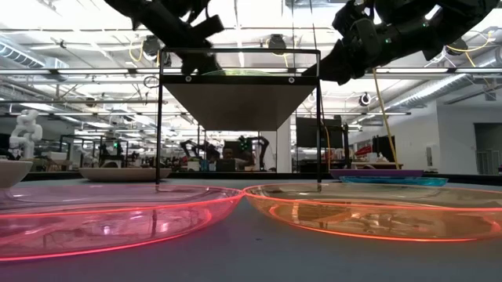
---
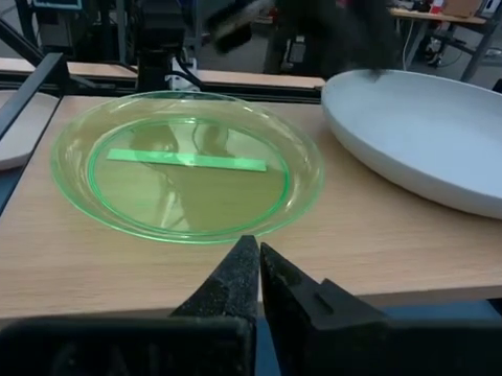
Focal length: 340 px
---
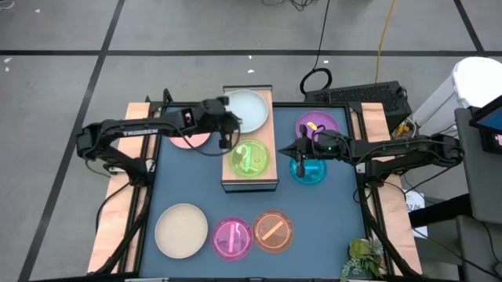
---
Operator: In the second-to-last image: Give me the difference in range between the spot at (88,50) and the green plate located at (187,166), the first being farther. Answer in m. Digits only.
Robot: 2.40
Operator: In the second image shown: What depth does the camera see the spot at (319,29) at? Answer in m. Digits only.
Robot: 0.24
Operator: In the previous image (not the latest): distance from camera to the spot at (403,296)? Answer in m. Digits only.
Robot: 0.16
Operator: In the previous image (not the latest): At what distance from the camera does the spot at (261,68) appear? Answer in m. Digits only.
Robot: 3.15
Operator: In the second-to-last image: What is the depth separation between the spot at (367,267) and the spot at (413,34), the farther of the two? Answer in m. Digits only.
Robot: 3.22
